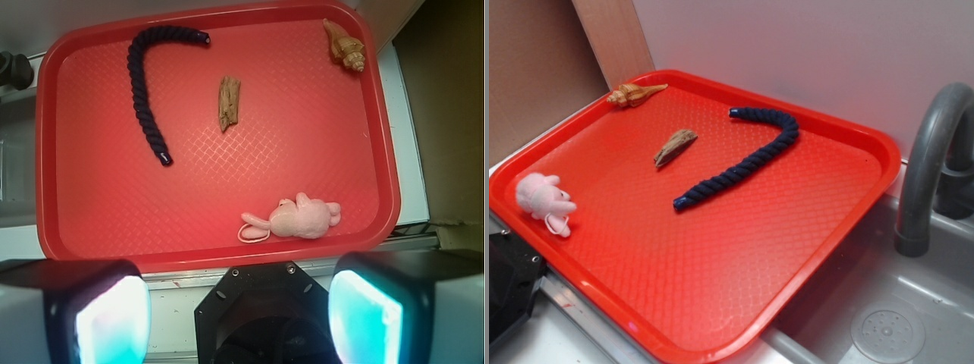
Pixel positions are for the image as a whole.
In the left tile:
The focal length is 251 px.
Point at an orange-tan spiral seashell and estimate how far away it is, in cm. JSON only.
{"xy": [345, 45], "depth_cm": 27.0}
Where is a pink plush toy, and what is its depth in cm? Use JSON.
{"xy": [299, 217], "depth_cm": 25.2}
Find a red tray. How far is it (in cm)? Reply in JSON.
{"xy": [76, 221], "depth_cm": 28.7}
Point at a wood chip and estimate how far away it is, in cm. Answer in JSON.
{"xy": [228, 100], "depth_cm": 28.7}
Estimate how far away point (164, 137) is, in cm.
29.3
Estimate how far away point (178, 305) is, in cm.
27.8
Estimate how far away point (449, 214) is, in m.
0.251
